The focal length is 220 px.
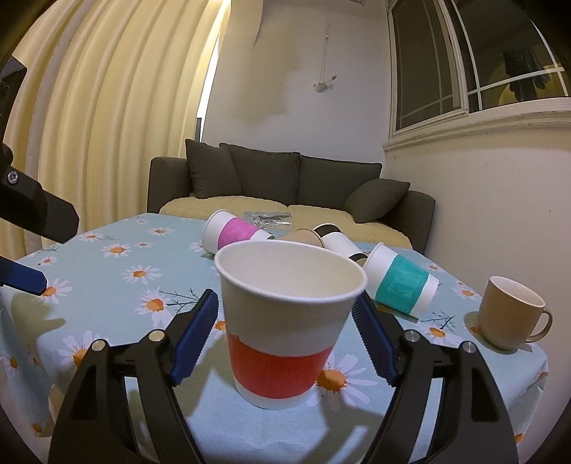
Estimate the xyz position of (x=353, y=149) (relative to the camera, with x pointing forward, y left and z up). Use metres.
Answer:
(1.427, -0.507, 0.627)

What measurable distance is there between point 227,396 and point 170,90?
1512 mm

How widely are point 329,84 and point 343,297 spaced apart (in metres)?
1.714

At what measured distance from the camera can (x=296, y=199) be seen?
4.531 ft

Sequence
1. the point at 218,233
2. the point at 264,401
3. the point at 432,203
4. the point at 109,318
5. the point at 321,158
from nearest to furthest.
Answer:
the point at 264,401 < the point at 109,318 < the point at 218,233 < the point at 432,203 < the point at 321,158

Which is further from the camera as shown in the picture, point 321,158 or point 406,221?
point 321,158

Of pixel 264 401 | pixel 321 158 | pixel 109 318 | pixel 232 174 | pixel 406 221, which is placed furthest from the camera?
pixel 321 158

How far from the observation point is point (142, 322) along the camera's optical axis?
15.4 centimetres

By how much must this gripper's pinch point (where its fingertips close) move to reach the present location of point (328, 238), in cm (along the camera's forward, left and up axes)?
(16.8, -6.2, 3.4)

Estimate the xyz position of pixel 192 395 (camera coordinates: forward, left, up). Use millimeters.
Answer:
(102, 57, -100)

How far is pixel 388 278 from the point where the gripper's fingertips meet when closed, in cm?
14.8

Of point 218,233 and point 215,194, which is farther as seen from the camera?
point 215,194

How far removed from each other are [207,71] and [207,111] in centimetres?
42.6

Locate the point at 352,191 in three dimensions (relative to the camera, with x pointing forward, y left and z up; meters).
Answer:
(1.272, -0.424, 0.279)

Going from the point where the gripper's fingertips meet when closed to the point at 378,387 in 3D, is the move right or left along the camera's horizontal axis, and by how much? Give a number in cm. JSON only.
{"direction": "right", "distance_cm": 6.9}

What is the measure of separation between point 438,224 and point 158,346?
1042 mm

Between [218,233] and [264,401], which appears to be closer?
[264,401]

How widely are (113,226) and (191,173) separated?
69.9cm

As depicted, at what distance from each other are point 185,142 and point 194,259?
898mm

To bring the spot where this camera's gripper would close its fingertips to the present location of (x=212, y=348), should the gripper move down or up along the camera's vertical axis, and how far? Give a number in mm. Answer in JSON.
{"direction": "down", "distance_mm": 51}

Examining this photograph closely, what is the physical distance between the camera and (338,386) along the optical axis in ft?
0.414

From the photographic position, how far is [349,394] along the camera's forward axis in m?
0.118

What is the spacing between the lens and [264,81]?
1.336 metres

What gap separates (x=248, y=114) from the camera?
4.635ft

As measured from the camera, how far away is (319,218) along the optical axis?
976 mm

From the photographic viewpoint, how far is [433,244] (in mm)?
820

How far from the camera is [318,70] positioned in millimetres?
1280
